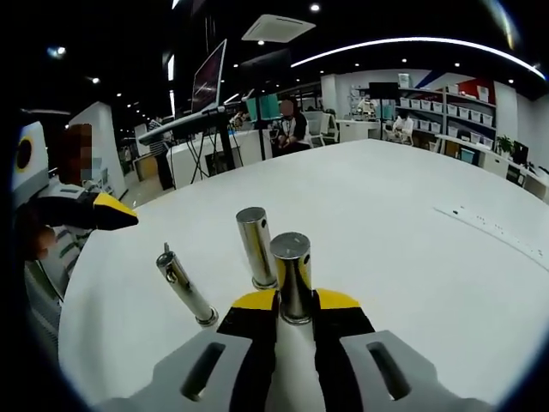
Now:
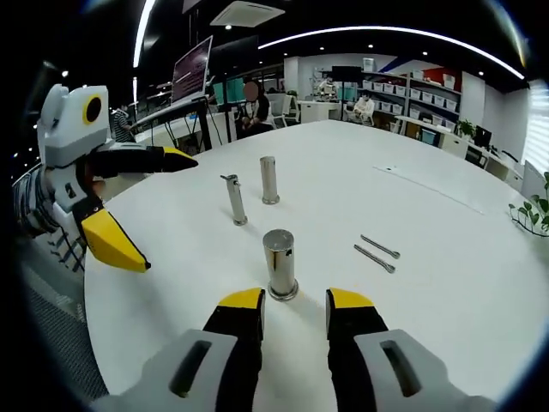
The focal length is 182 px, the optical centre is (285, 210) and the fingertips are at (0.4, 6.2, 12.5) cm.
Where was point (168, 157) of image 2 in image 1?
[99, 210]
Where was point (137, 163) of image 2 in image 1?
[71, 215]
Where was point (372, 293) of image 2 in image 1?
out of view
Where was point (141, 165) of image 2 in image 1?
[75, 218]
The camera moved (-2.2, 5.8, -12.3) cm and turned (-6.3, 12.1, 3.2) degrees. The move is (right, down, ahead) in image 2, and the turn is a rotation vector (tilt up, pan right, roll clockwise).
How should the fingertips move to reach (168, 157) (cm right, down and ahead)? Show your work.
Same point in image 1: (99, 210)
Lens distortion: too large to triangulate
Estimated depth ≈ 17.0 cm
Right of the camera ≈ -13.4 cm
Down from the camera ≈ -6.0 cm
From the fingertips = (right, down, depth) - fingertips = (-13.4, -6.0, 17.0) - (0.4, 6.2, 12.5) = (-13.8, -12.2, 4.5) cm
Between the fingers? no
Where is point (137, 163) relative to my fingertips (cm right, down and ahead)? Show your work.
Same point in image 1: (71, 215)
Lens distortion: too large to triangulate
Estimated depth ≈ 14.6 cm
Right of the camera ≈ -16.4 cm
Down from the camera ≈ -5.1 cm
From the fingertips = (right, down, depth) - fingertips = (-16.4, -5.1, 14.6) - (0.4, 6.2, 12.5) = (-16.8, -11.3, 2.1) cm
Between the fingers? no
